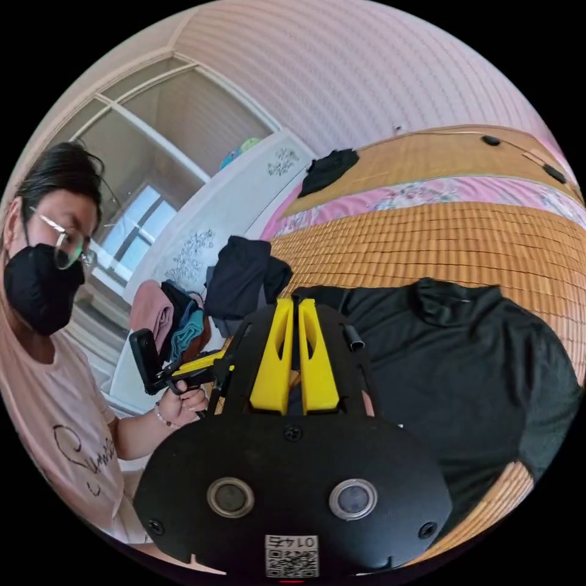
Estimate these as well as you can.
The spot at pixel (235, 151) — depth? Roughly 112.7 centimetres.
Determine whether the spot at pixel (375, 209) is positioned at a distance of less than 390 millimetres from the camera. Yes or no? no
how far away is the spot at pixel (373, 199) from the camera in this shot Approximately 54.1 centimetres.
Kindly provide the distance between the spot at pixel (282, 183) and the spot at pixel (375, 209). Around 93.5 centimetres.
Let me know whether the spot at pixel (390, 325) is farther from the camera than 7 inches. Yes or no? yes
